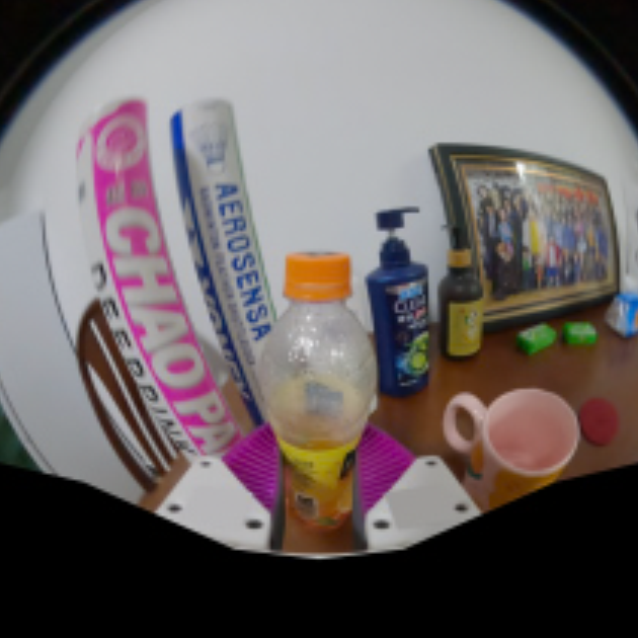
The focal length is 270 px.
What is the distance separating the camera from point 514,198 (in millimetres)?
362

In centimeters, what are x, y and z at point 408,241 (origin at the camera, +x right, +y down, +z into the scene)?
(17.0, -14.7, 47.0)

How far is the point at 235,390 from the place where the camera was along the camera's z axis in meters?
0.495

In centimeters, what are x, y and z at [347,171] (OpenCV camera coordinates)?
(5.3, -27.3, 43.6)

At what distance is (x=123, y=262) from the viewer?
0.135 m

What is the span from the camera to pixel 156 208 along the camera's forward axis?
5.91 inches

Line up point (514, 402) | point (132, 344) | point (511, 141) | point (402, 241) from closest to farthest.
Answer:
point (132, 344) → point (514, 402) → point (402, 241) → point (511, 141)

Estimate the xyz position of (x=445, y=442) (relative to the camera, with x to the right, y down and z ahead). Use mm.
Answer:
(145, 142, 257)

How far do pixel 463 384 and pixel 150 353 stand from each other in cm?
38.1

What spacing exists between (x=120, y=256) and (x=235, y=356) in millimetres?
146

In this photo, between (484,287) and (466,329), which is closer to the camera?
(466,329)

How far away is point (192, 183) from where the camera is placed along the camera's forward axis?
0.620 feet

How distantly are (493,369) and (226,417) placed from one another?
1.241 ft

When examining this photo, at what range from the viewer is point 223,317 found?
9.12 inches

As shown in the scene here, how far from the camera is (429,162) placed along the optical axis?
40.7 cm

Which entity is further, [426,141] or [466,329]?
[426,141]

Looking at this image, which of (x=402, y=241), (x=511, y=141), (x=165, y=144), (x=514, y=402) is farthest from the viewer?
(x=165, y=144)

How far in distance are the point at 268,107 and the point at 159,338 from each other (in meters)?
0.493

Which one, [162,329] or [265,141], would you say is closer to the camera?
[162,329]

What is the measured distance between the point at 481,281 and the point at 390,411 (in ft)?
0.948

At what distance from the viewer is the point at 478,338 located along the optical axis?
0.361 meters

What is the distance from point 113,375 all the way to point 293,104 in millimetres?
774

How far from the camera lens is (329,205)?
0.464 meters
